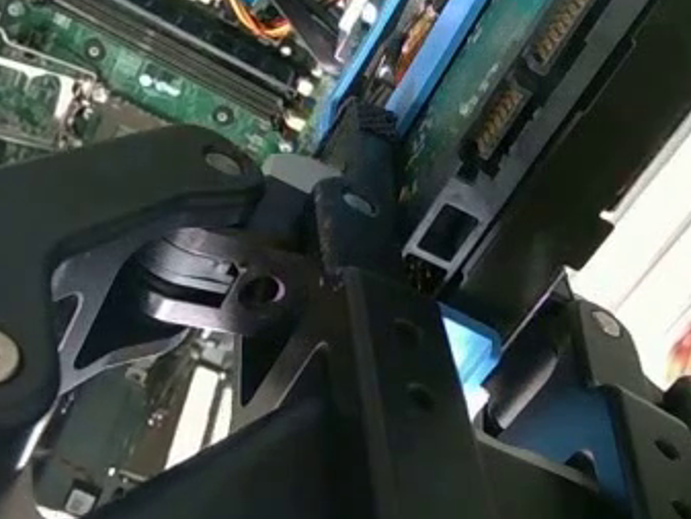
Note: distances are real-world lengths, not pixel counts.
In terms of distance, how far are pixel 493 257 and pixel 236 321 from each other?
4.2cm

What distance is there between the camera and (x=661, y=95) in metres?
0.112

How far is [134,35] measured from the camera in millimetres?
412

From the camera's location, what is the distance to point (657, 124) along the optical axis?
11.4cm

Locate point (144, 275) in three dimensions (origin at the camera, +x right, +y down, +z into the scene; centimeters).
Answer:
(-2.6, 0.2, 10.6)

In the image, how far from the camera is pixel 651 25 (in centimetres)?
10.7

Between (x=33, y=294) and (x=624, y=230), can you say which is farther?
(x=624, y=230)

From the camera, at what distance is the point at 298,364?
99 millimetres

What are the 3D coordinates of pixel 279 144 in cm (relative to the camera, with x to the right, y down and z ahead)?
(-3.6, -6.5, 45.8)

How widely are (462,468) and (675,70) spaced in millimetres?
67

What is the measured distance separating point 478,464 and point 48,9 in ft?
1.336

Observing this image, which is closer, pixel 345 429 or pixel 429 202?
pixel 345 429

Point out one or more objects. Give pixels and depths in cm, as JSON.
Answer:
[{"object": "disk", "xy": [550, 13], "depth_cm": 11.4}]

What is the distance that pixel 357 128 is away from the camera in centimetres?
15.3

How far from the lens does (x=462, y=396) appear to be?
0.278 ft

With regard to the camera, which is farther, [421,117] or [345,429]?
[421,117]

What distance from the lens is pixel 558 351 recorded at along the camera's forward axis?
0.125 metres

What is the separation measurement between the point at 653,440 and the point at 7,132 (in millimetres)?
427
